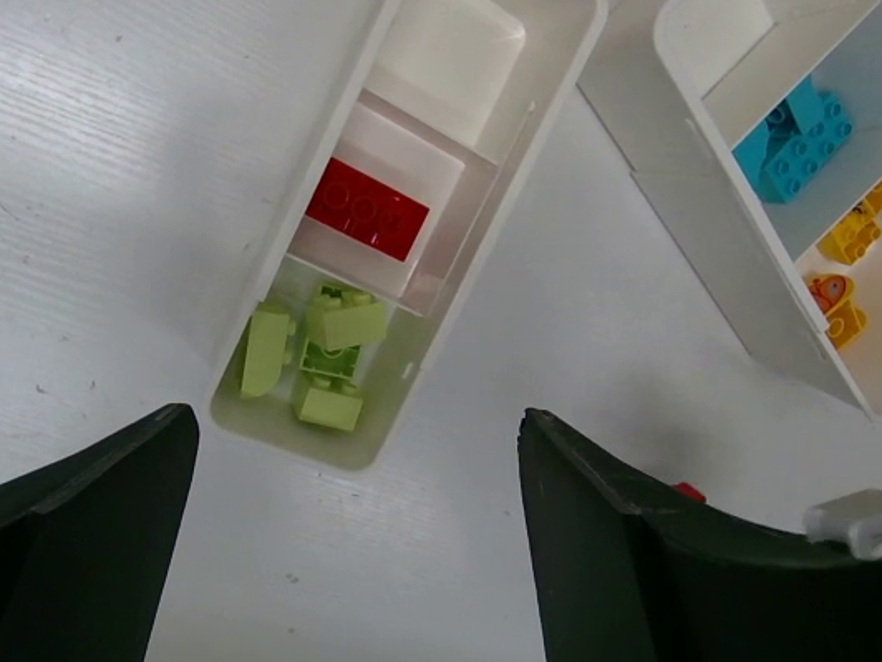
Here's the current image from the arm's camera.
[request] Side of the wider white tray near 722,14 with respect to the end effector: left or right? Answer in a sentence.
[reply] From the hand's current position, the wider white tray near 722,14 is to the right.
[request] Under 16 cm from my fingertips to the narrower white tray near 572,45?
[reply] Nope.
[request] Give the depth of the wider white tray near 722,14 relative to the camera. Answer in a sentence.
[reply] The distance from the camera to the wider white tray near 722,14 is 37.9 cm.
